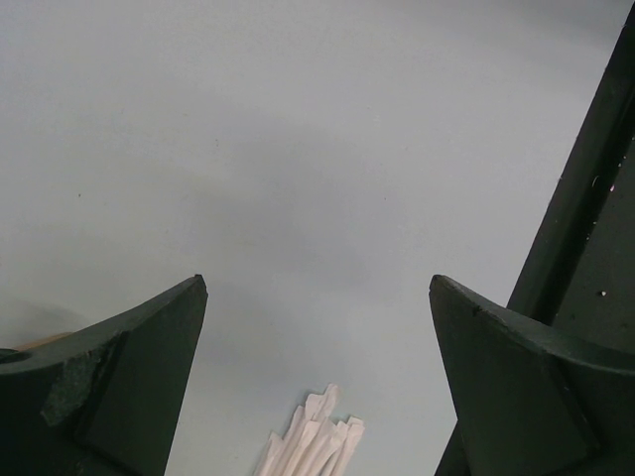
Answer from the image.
1. So how far away from us is pixel (501, 379) in this picture?
0.092 m
2. For this image, determine the depth of pixel (566, 34).
0.316 m
3. What is the distance between the camera and pixel (36, 270)?
0.341 m
4. Give me the range from the camera to pixel (212, 356).
0.345 m
5. What distance separates pixel (593, 277) from the camera?
0.329 m
